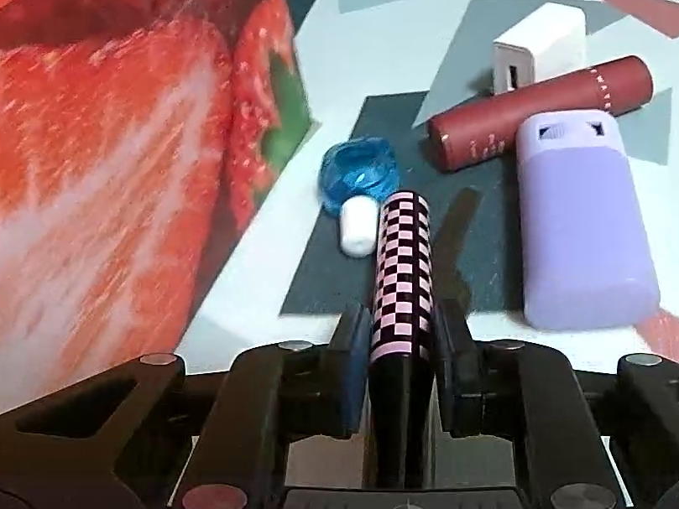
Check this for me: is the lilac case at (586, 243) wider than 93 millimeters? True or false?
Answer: false
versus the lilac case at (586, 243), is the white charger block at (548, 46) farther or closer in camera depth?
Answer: farther
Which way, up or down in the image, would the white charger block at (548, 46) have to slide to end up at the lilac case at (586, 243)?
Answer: down
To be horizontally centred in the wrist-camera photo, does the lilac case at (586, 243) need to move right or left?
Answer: left
